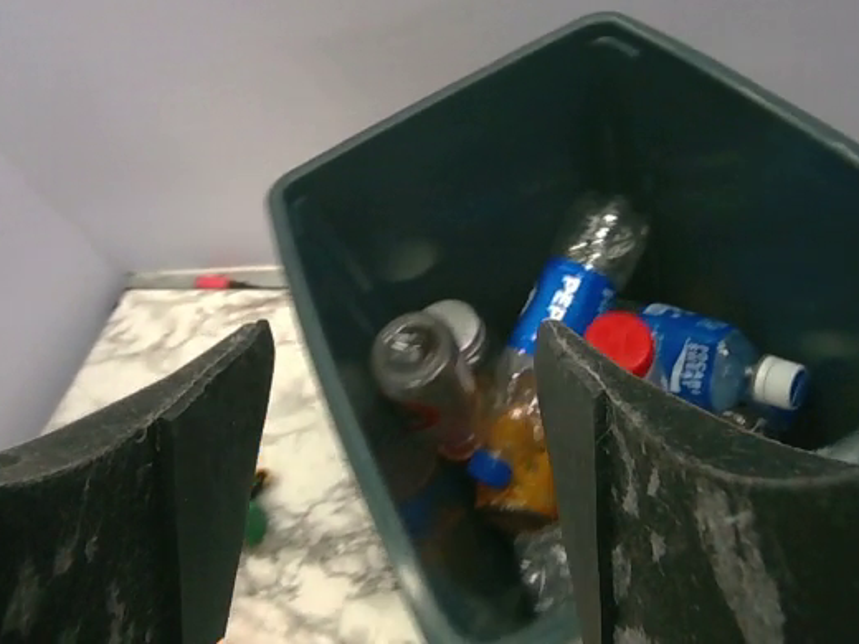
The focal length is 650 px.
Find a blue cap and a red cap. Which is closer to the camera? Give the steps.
Blue cap: at (489, 469), depth ≈ 44.9 cm
Red cap: at (616, 334), depth ≈ 29.4 cm
Compare the depths: 29.4 < 44.9
Answer: red cap
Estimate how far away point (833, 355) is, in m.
0.378
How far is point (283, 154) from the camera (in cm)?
72.6
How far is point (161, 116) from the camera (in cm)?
71.9
